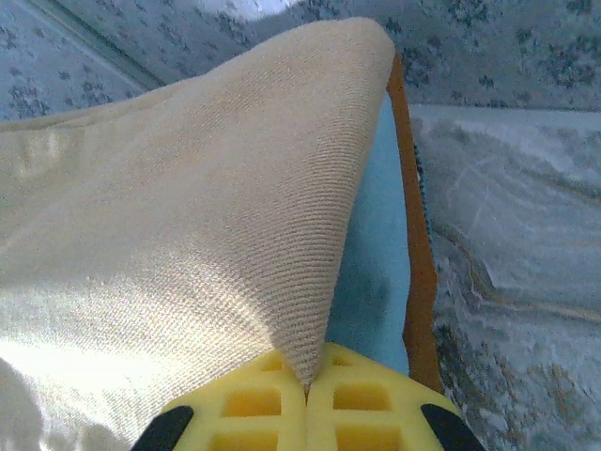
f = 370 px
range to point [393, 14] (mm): 262
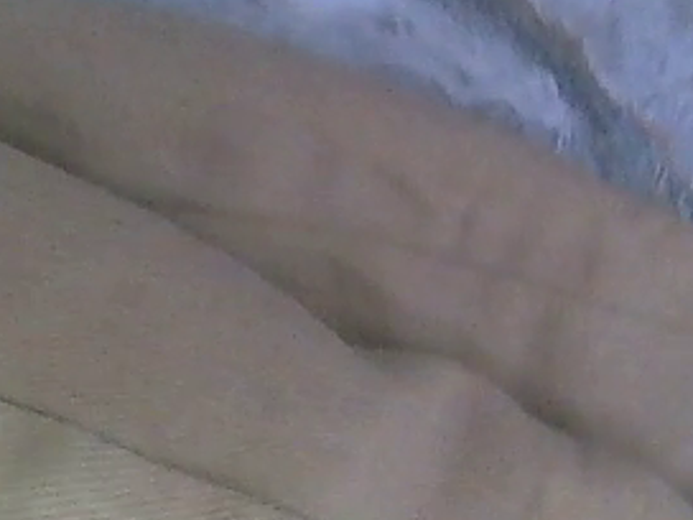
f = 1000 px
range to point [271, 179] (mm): 168
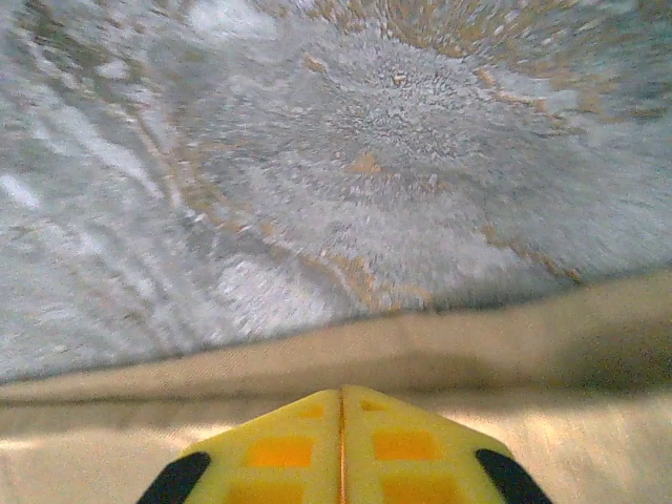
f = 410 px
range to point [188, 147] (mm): 169
